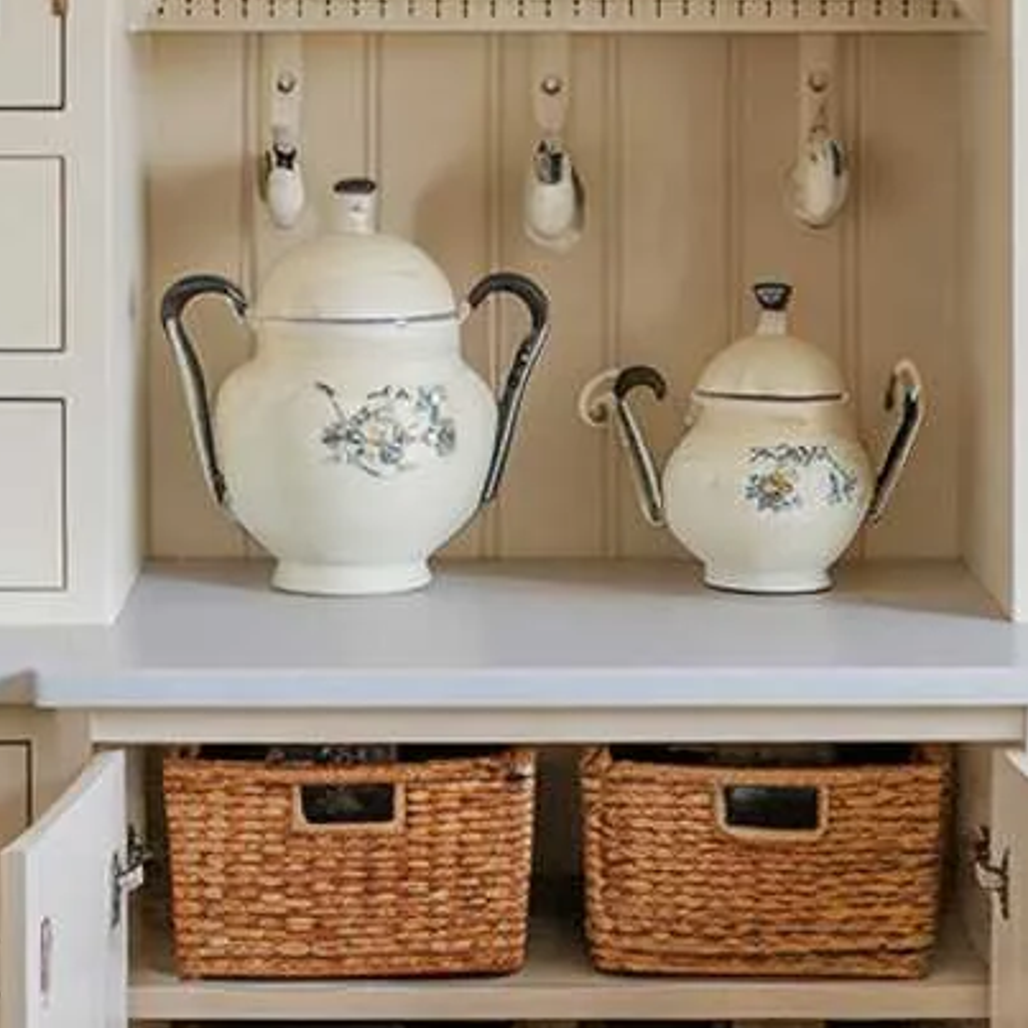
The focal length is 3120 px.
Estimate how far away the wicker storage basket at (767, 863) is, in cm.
223.6
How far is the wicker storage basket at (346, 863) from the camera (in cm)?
222.7
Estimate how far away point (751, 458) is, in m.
2.424
